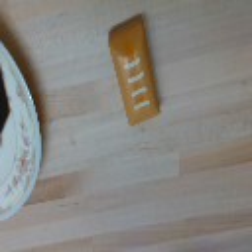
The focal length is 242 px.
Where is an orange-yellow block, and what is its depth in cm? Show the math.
Position in the image: (134, 70)
Opposite edges: (116, 73), (151, 67)
Size in the image = √((151 - 116)² + (73 - 67)²) = 36 px
Real size ≈ 4.4 cm
Depth = focal length · real size / size in the image = 242 · 4.4 / 36 = 29.6 cm
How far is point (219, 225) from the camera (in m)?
0.404
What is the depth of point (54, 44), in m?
0.311
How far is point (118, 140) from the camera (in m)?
0.356
